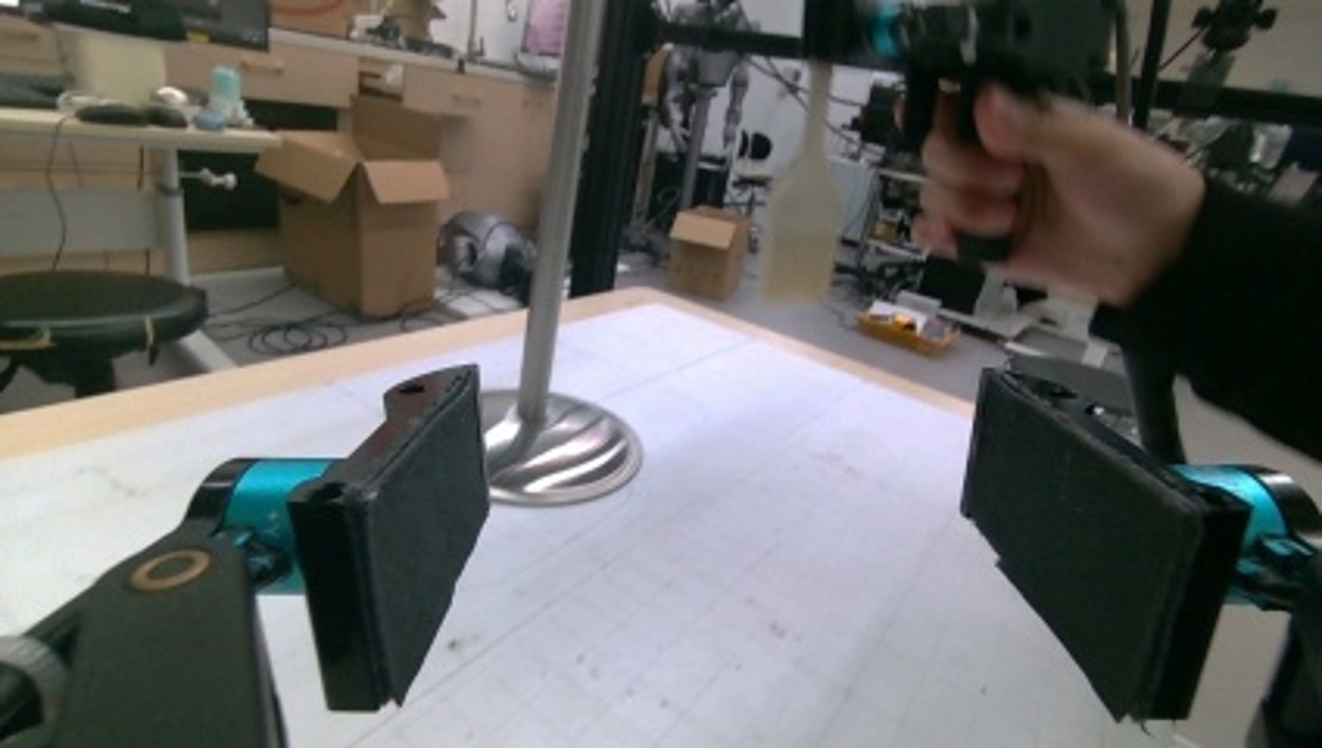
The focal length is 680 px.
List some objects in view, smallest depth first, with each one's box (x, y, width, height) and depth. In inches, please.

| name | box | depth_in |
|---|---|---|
| white desk | [0, 290, 1154, 458] | 14.6 |
| silver metal stand | [483, 0, 159, 505] | 16.6 |
| black round stool | [0, 271, 206, 125] | 36.3 |
| computer mouse | [75, 103, 75, 25] | 49.4 |
| computer mouse | [143, 103, 47, 25] | 52.4 |
| white desk | [0, 109, 281, 262] | 65.0 |
| cardboard box | [256, 97, 193, 221] | 82.9 |
| orange tray | [857, 312, 103, 43] | 115.4 |
| cardboard box | [667, 206, 84, 93] | 121.2 |
| silver metal stand | [677, 87, 40, 125] | 140.1 |

